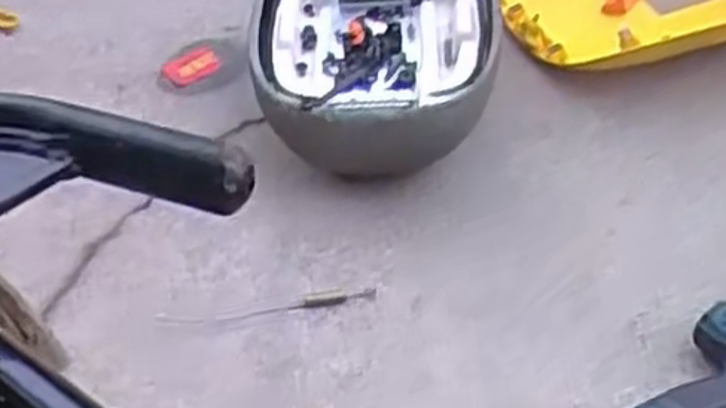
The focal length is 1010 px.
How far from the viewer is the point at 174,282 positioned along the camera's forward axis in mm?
1001

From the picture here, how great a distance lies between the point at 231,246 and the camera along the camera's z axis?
105.5 centimetres

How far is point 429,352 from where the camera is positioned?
3.023 feet

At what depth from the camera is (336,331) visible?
3.098ft

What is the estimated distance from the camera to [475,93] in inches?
40.06

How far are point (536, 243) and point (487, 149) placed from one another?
0.13 m

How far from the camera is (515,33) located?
1.19m

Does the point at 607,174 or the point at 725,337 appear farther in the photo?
the point at 607,174

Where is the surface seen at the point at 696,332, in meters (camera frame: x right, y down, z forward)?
(0.291, 0.112, 0.891)

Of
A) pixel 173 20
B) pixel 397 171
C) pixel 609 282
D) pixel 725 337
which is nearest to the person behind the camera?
pixel 725 337

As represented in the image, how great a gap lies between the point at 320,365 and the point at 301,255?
0.15m

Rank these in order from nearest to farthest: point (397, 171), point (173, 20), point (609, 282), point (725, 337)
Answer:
point (725, 337)
point (609, 282)
point (397, 171)
point (173, 20)

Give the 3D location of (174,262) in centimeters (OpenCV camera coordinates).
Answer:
(-19.2, 6.0, 102.7)

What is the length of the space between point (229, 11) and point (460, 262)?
482 mm

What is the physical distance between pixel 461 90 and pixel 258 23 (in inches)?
12.58

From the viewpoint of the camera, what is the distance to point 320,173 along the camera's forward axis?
107.2 centimetres

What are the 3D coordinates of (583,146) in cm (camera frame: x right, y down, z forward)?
(23.5, -6.1, 108.2)

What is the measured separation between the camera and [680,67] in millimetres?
1128

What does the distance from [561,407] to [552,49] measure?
46.8 centimetres

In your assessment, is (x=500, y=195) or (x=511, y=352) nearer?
(x=511, y=352)

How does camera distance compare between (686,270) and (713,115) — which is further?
(713,115)

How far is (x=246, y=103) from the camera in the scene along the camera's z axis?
127.6 cm

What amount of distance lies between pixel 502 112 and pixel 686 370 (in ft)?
1.17
